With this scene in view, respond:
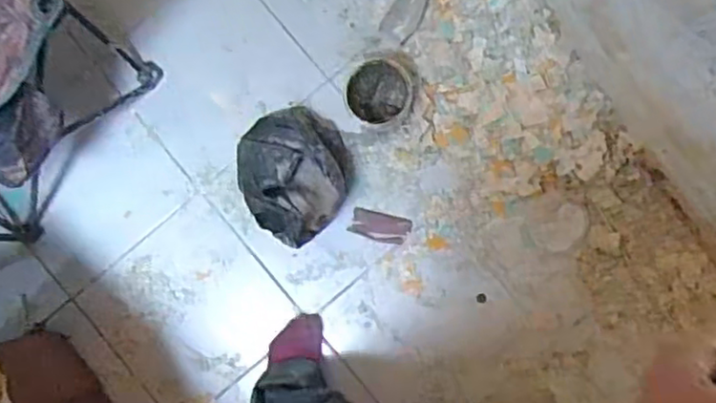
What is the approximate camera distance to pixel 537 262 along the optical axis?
1.131m

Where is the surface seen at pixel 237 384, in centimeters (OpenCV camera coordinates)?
(-21.2, 32.1, 115.5)

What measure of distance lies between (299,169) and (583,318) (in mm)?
543

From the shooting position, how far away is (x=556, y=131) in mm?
1086

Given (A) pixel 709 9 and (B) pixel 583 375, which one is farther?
(B) pixel 583 375

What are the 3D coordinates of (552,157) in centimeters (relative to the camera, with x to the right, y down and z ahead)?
(31.7, -7.2, 108.8)

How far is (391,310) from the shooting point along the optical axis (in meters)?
1.138

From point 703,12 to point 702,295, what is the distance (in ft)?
1.714

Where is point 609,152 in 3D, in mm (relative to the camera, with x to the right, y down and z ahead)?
(401, -78, 1062)

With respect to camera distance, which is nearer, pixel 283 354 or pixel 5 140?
pixel 5 140

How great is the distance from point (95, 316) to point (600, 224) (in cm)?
88.3

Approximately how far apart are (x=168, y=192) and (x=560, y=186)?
2.199 ft

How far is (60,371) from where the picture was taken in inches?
48.62

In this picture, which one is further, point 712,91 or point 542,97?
point 542,97

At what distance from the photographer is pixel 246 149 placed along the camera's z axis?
3.644 ft

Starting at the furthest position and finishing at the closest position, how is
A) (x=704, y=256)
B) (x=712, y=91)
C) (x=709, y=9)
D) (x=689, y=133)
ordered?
(x=704, y=256) > (x=689, y=133) > (x=712, y=91) > (x=709, y=9)

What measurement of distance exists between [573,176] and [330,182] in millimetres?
398

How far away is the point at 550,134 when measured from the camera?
108.8 centimetres

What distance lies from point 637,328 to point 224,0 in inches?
35.44

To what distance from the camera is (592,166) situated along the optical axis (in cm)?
106.3

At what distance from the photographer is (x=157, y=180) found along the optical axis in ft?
3.795

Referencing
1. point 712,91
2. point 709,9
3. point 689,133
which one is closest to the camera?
point 709,9

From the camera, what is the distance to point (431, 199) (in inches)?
45.01
